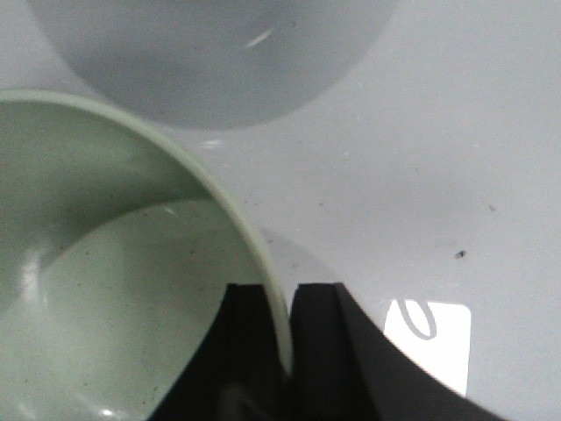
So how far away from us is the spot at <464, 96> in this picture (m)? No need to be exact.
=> 0.18m
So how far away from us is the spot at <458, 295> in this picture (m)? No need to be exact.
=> 0.18m
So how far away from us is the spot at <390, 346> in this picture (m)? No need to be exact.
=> 0.08m
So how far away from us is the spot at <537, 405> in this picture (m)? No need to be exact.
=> 0.18m
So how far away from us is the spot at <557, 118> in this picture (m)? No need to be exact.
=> 0.17m
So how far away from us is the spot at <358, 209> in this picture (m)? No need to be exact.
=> 0.19m
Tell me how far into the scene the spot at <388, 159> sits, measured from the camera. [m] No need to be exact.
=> 0.18m
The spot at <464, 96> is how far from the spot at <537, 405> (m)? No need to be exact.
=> 0.13m
